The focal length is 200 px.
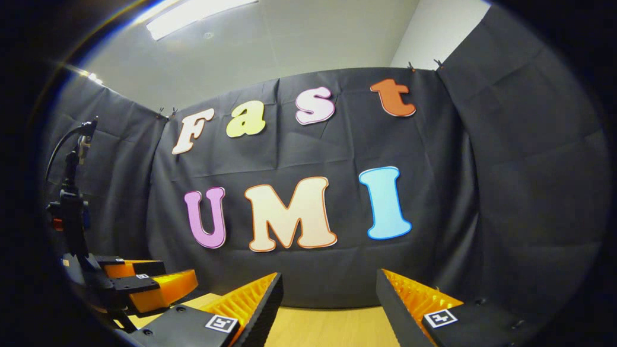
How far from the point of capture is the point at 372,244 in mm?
622

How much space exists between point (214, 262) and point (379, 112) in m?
1.11

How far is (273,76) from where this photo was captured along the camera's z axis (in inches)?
91.65

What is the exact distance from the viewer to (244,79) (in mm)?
2291

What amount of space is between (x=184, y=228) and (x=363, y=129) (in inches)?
41.28

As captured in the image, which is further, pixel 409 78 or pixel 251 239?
pixel 409 78

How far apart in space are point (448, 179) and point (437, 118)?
1.162 feet

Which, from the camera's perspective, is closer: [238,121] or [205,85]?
[238,121]

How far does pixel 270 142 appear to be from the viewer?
2.845 ft

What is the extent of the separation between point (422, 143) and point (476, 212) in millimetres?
439

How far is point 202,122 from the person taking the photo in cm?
102.6

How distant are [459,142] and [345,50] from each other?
2.02 meters

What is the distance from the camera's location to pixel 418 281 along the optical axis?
53.4 centimetres

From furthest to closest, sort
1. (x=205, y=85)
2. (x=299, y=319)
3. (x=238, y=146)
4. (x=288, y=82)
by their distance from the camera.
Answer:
(x=205, y=85)
(x=288, y=82)
(x=238, y=146)
(x=299, y=319)

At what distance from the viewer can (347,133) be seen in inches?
31.80

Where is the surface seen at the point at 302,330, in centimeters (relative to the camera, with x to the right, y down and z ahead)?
(-4.6, 62.8, 45.1)

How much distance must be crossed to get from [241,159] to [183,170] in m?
0.41

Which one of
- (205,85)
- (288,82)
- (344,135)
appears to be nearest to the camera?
(344,135)

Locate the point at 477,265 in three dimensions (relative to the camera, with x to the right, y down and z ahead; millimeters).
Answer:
(758, 456, 493)

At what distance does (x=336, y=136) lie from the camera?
81.7 centimetres

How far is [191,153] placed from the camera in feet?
3.13

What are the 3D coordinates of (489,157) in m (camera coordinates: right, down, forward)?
(0.768, -0.107, 0.532)

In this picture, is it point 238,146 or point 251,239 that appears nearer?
point 251,239
